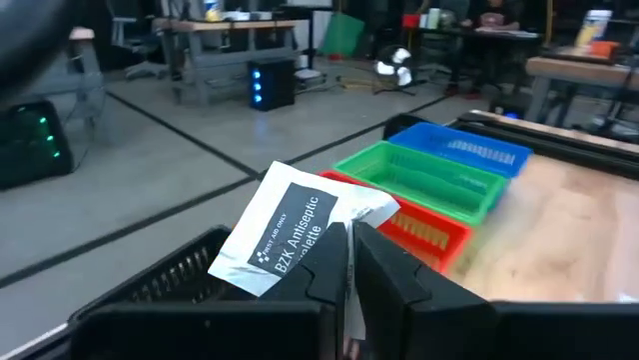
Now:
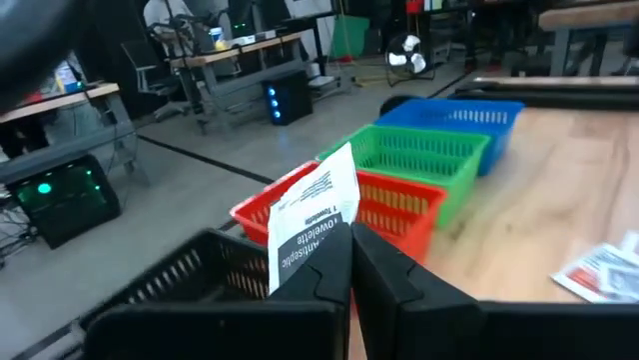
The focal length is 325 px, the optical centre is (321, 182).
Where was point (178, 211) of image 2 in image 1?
[138, 179]
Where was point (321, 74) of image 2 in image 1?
[309, 67]
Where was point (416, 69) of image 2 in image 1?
[401, 82]
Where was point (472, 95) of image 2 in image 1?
[474, 128]
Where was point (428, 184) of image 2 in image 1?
[451, 218]
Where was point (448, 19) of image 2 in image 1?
[439, 40]
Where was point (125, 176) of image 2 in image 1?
[83, 131]
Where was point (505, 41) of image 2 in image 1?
[487, 74]
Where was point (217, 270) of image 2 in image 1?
hidden
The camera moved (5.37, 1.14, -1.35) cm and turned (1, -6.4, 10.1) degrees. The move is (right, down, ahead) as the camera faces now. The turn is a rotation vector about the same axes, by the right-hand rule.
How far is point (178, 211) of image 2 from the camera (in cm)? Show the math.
In image 1: (138, 179)
Lens distortion: small
With the camera's turn undone = (138, 179) rotated by (-1, 6.4, -10.1) degrees = (185, 212)
Shift in x = 185 - 178 = 7 px, too small to triangulate
Depth ≈ 231.9 cm
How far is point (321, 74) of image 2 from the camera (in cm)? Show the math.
In image 1: (309, 67)
Lens distortion: small
With the camera's turn undone = (309, 67) rotated by (-1, 6.4, -10.1) degrees = (326, 74)
Shift in x = 326 - 321 = 5 px, too small to triangulate
Depth ≈ 469.4 cm
